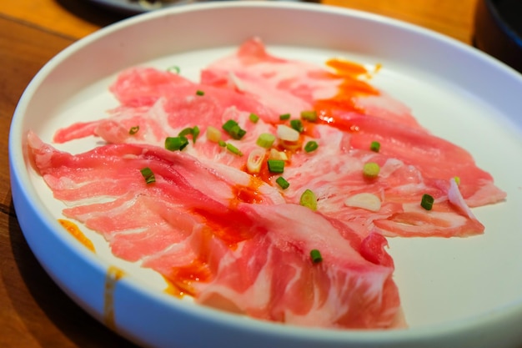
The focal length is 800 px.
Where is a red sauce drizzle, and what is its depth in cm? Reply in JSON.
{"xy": [345, 92], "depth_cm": 36.3}
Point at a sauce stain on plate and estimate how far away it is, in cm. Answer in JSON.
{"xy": [110, 295], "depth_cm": 24.0}
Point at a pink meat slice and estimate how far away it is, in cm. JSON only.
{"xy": [222, 246], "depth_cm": 26.3}
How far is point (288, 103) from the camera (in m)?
0.347
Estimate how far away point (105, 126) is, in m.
0.311
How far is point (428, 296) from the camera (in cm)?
26.7
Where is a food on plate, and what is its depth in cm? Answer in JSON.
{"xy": [265, 185], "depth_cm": 29.5}
